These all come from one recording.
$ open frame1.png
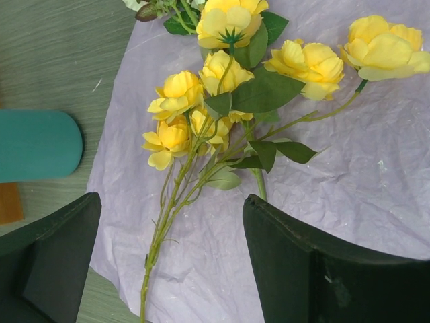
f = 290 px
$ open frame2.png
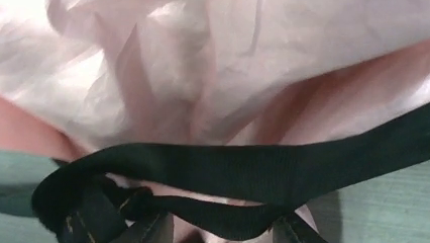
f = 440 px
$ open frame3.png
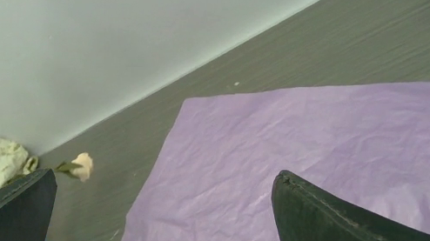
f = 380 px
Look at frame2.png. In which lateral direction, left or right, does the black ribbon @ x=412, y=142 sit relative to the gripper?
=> right
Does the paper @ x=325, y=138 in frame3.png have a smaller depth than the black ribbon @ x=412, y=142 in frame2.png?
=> no
